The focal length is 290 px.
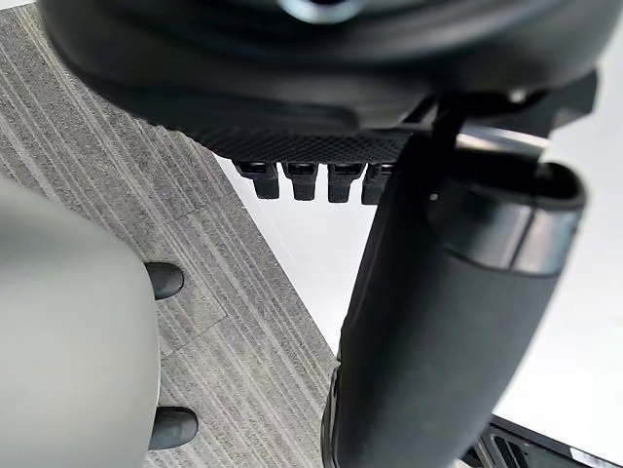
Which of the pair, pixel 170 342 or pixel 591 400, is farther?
pixel 170 342

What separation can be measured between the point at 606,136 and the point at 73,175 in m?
0.68

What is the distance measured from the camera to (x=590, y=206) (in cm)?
15.8

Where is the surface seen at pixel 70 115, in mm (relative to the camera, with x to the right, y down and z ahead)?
(-447, -230, 498)

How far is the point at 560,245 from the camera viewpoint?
0.04 m

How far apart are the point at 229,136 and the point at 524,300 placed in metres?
0.07

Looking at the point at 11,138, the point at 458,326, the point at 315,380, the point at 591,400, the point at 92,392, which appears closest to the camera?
the point at 458,326

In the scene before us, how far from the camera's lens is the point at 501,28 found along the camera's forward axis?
0.128 ft

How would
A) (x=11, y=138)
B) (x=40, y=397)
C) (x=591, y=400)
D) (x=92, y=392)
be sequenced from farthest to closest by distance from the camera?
(x=11, y=138) → (x=591, y=400) → (x=92, y=392) → (x=40, y=397)

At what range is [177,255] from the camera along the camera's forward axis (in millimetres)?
564

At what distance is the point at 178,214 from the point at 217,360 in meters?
0.30

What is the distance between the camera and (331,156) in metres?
0.08

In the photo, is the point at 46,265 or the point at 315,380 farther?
the point at 315,380

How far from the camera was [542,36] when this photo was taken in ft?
0.13

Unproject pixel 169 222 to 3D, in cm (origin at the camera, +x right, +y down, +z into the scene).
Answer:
(-30.4, -4.8, 56.1)

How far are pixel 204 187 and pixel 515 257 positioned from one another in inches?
24.73

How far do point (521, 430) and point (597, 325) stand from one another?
0.634ft

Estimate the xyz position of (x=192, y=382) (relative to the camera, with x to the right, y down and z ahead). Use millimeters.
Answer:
(-260, 260, 558)

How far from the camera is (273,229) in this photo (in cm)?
56.5

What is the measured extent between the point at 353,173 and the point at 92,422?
0.17 meters

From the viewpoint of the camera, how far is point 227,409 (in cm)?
58.3

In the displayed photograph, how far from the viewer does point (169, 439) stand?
0.52 metres

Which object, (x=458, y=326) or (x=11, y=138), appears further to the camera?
(x=11, y=138)
